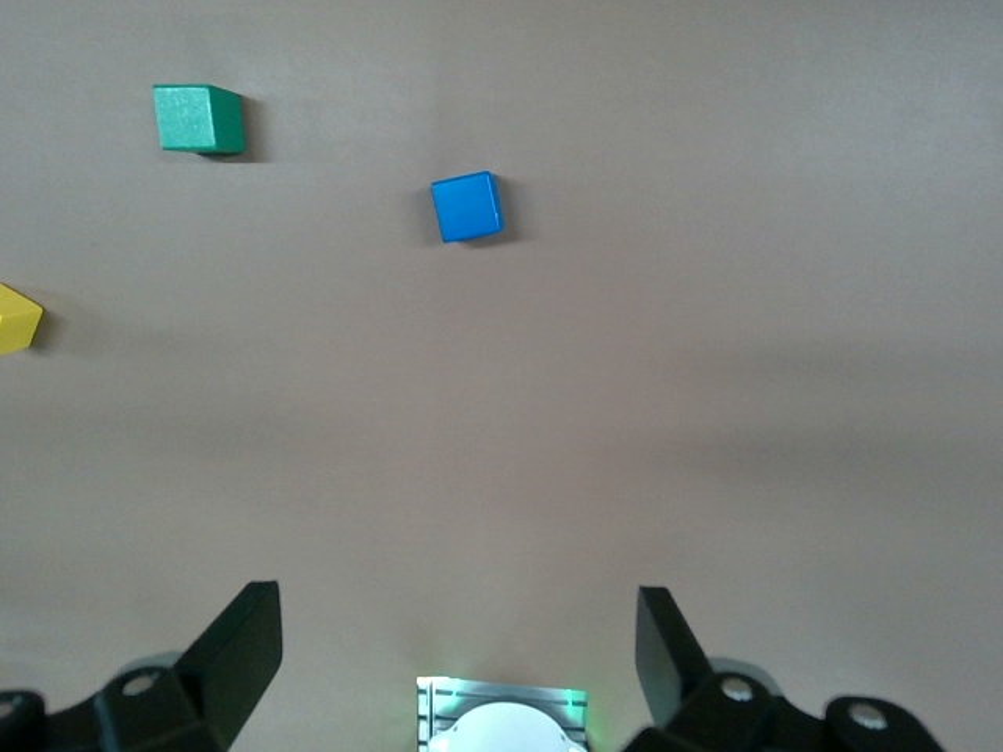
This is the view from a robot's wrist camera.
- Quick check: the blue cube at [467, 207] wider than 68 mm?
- nope
